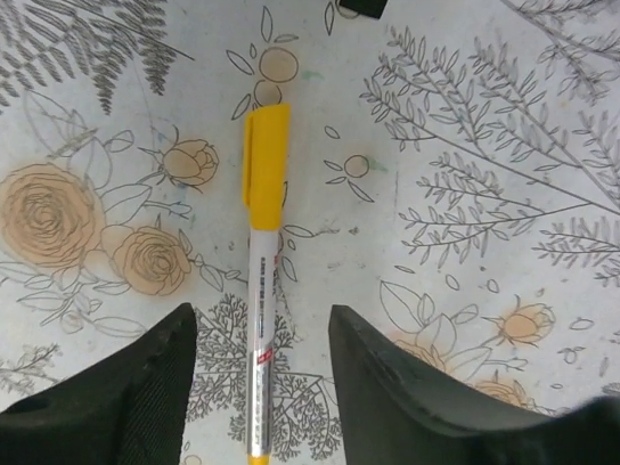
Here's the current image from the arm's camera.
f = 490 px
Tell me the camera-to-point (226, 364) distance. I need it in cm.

19.2 centimetres.

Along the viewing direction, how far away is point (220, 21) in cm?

16.1 centimetres.

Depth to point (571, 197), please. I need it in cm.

18.4 centimetres.

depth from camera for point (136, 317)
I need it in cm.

18.4 centimetres.

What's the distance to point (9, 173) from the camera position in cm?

16.7 centimetres.

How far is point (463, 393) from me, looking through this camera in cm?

8.3 centimetres.

